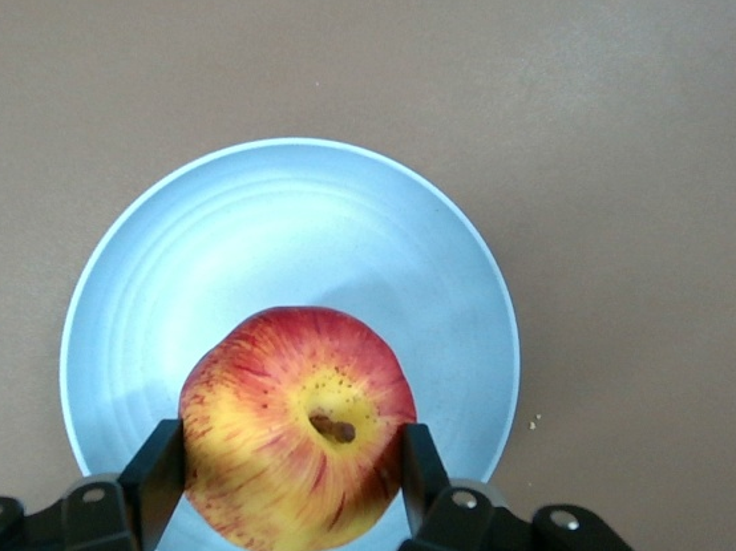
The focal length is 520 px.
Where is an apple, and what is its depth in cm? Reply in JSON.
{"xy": [296, 406], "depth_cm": 13.7}
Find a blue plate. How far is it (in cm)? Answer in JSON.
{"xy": [261, 225], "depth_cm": 24.2}
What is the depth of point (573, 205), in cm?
26.8
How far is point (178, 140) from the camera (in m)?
0.25
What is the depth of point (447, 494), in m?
0.12
